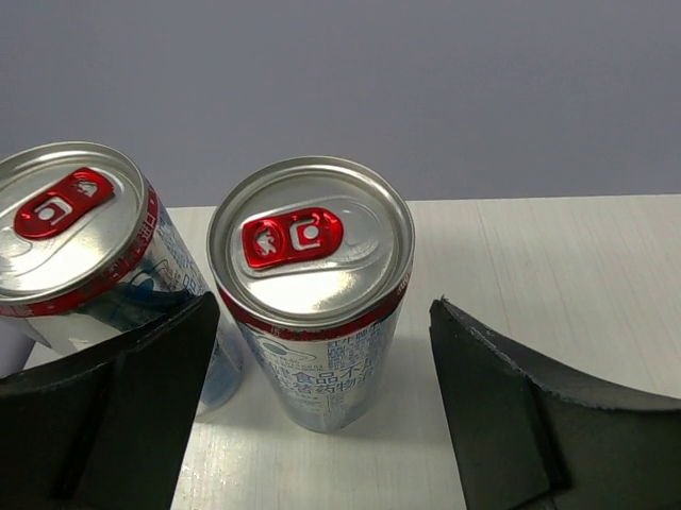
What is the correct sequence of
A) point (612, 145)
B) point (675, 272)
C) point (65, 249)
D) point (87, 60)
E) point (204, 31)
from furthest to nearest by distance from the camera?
1. point (612, 145)
2. point (87, 60)
3. point (204, 31)
4. point (675, 272)
5. point (65, 249)

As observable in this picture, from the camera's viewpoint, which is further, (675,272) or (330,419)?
(675,272)

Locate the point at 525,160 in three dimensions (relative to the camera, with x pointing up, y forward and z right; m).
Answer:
(0.096, 0.411, 0.185)

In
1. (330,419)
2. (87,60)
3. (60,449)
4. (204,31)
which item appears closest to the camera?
(60,449)

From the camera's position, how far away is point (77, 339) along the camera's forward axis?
11.0 cm

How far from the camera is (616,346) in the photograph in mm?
227

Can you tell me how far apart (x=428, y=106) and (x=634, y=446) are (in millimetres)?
356

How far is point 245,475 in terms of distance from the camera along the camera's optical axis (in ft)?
0.640

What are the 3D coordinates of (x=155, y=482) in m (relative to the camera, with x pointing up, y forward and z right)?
(-0.056, 0.103, -0.046)

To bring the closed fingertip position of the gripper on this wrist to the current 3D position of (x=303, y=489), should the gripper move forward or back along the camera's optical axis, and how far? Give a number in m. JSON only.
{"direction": "forward", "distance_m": 0.043}

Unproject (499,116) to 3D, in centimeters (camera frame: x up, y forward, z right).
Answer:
(12.6, 36.9, 14.3)

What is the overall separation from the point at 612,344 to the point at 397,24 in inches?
10.18

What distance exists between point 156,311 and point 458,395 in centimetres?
9.0

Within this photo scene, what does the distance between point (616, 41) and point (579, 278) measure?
191mm

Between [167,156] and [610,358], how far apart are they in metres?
0.429

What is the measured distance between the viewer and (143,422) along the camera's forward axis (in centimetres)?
9.5

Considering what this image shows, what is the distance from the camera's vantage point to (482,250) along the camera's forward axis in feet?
0.852

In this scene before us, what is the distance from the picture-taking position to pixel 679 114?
352 mm

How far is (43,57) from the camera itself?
35.3 centimetres

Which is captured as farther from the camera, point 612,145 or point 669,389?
point 612,145

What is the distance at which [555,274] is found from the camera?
251 millimetres

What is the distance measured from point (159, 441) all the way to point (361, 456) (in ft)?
0.397

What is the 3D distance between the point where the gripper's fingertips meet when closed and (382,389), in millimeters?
88

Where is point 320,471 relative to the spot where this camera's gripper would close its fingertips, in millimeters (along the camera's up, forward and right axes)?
(-84, 47, -3)

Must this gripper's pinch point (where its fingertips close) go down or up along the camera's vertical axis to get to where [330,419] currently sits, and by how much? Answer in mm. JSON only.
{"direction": "down", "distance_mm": 53}

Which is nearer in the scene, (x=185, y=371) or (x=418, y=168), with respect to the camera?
(x=185, y=371)

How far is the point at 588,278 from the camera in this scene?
24.9 centimetres
